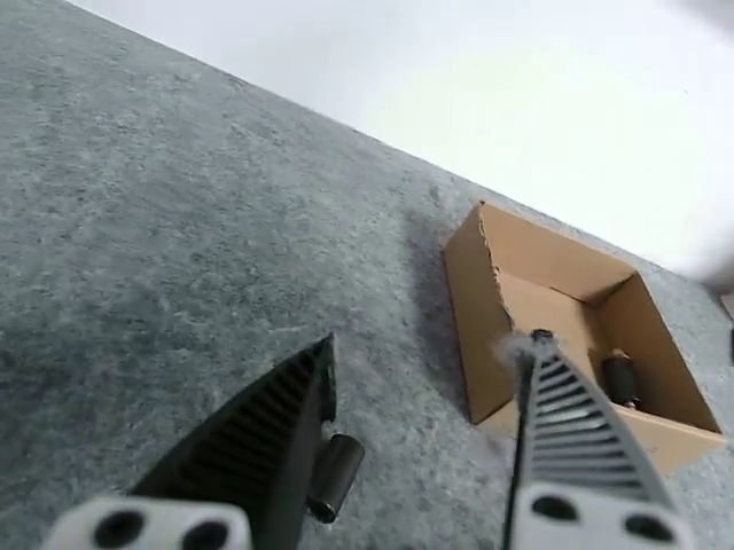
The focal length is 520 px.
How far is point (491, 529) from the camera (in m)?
0.248
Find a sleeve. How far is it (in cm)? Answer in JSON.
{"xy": [332, 474], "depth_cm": 21.7}
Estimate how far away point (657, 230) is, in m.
0.526
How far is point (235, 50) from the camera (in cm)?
40.8
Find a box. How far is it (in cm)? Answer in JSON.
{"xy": [482, 311], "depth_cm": 31.2}
